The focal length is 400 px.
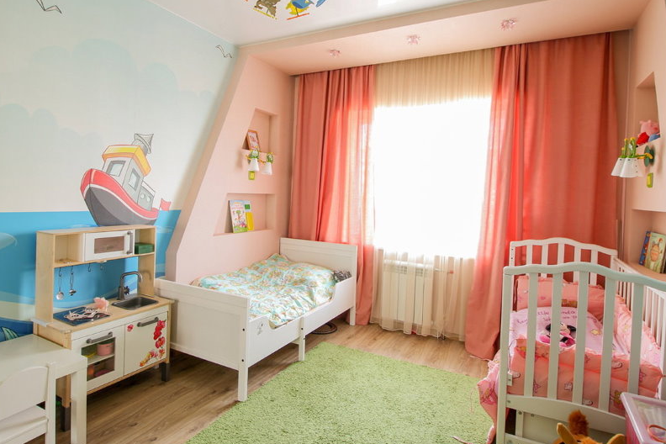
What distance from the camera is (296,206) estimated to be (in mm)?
4625

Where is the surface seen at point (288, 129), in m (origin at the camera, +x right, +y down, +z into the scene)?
(-0.53, -1.12, 4.64)

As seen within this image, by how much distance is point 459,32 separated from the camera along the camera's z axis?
3.21 m

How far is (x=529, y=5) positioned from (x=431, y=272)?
2.38 metres

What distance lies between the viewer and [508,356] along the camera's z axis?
2.26 m

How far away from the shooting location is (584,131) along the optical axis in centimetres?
331

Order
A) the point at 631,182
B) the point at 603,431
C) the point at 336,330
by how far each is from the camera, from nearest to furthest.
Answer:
the point at 603,431, the point at 631,182, the point at 336,330

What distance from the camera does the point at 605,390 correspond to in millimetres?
2063

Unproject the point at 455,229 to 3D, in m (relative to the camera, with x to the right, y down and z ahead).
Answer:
(1.16, 0.06, 3.86)

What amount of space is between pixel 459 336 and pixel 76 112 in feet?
12.3

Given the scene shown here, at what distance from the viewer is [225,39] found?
3.66m

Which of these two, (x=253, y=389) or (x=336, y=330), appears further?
(x=336, y=330)

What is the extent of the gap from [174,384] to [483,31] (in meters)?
3.64

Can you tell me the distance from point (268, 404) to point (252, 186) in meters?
2.23

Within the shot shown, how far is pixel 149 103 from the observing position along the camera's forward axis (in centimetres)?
303

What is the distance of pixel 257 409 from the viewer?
262cm

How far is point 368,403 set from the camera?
2.79 meters

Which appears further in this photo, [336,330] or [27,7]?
[336,330]

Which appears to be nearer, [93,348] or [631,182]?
[93,348]

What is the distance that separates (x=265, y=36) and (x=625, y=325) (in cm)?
352

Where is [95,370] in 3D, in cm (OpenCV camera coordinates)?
(-153, 95, 252)

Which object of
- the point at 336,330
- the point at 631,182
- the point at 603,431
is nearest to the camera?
the point at 603,431

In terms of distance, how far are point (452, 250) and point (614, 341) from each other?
1489 millimetres
